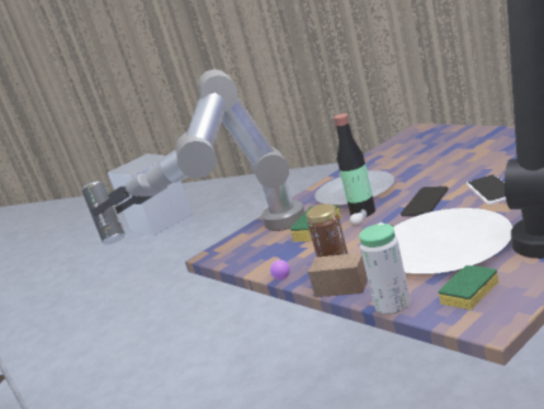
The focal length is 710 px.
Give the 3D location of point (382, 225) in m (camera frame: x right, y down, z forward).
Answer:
(0.185, 0.035, 1.187)

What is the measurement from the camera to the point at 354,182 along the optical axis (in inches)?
61.96

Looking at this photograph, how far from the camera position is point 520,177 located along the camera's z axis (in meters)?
1.208

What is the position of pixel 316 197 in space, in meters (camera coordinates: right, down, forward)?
(0.109, -0.017, 1.753)

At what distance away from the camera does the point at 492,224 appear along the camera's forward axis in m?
1.379

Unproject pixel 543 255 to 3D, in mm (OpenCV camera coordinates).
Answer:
(478, 89, 1222)

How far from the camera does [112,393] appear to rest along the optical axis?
8.618ft

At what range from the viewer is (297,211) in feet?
5.441

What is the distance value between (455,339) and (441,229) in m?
0.390

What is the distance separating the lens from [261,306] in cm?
292.3

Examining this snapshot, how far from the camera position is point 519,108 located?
1195mm

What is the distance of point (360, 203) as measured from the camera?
5.223 ft

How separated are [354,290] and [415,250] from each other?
171 mm

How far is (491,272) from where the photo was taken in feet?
3.878
